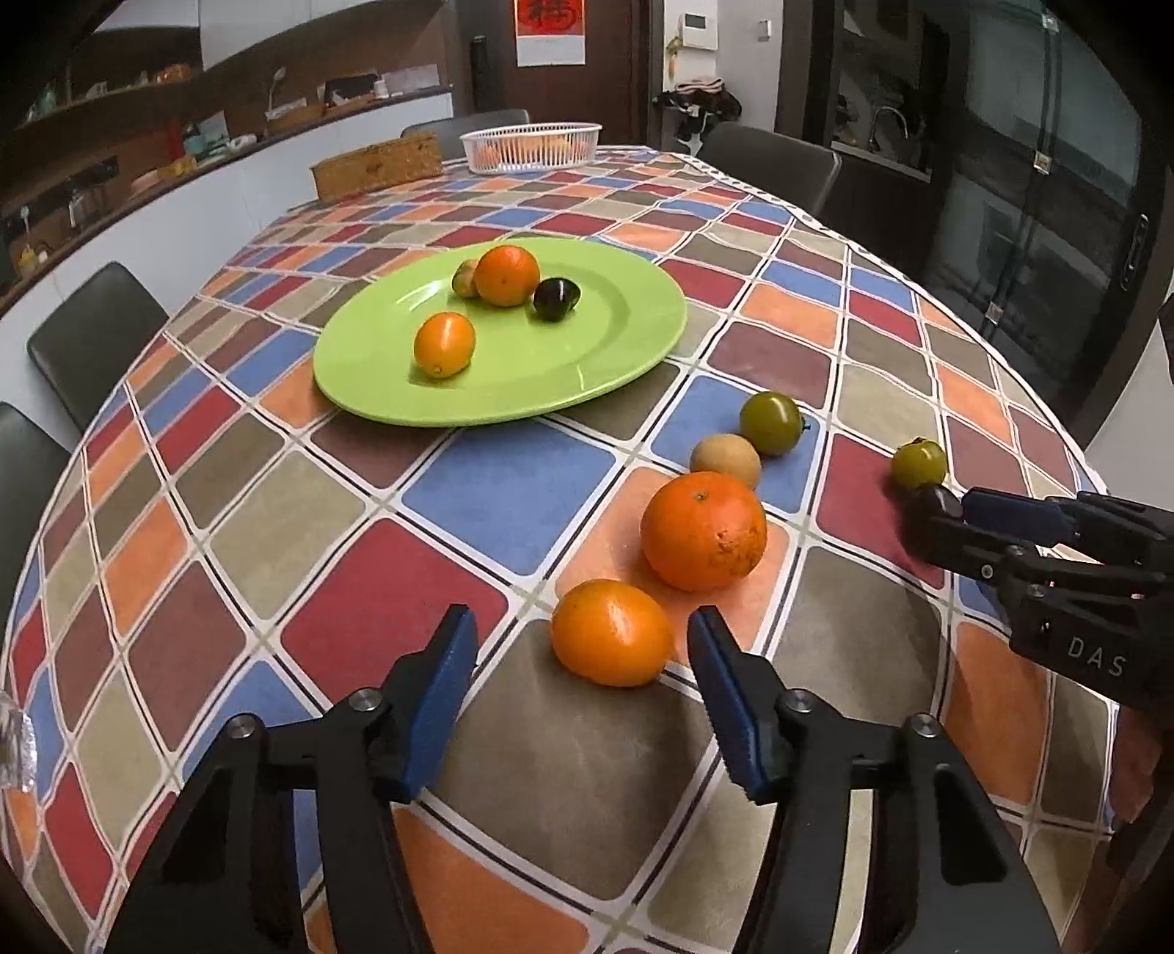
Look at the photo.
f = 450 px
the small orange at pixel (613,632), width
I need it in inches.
roughly 1.4 inches
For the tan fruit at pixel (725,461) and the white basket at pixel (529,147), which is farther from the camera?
the white basket
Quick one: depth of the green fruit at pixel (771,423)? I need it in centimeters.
roughly 17.3 centimeters
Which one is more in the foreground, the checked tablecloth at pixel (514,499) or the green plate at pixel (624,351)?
the checked tablecloth
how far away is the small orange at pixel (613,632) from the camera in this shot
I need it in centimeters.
roughly 11.4 centimeters
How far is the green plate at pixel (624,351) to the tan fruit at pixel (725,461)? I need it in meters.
roughly 0.085 meters
